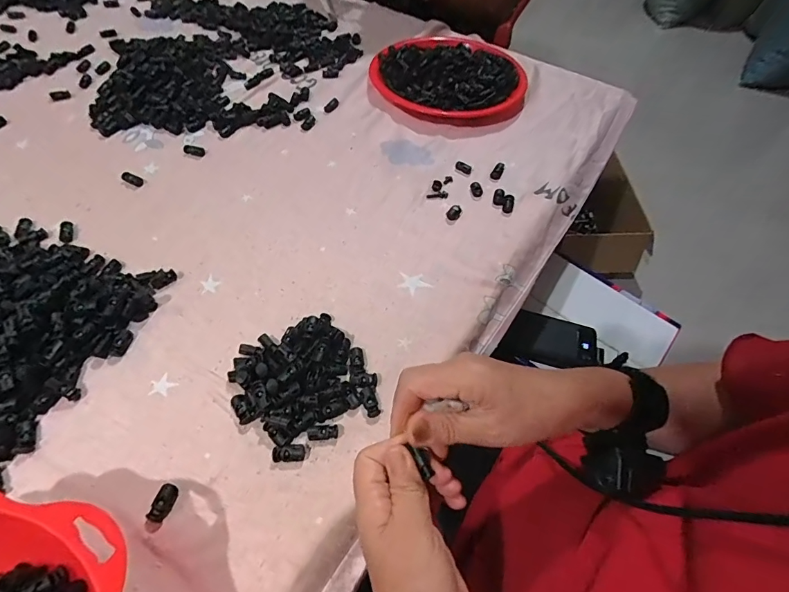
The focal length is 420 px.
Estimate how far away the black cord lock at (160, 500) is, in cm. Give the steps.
Opposite edges: (173, 484), (153, 522)
Actual span ≈ 3.5 cm
Span in pixels = √((173 − 153)² + (522 − 484)²) = 43 px
Depth = focal length × actual span / span in pixels = 420 × 3.5 / 43 = 34.2 cm
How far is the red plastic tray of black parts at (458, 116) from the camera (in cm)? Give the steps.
Opposite edges: (368, 69), (528, 87)
Actual span ≈ 28.4 cm
Span in pixels = √((528 − 368)² + (87 − 69)²) = 161 px
Depth = focal length × actual span / span in pixels = 420 × 28.4 / 161 = 74.1 cm
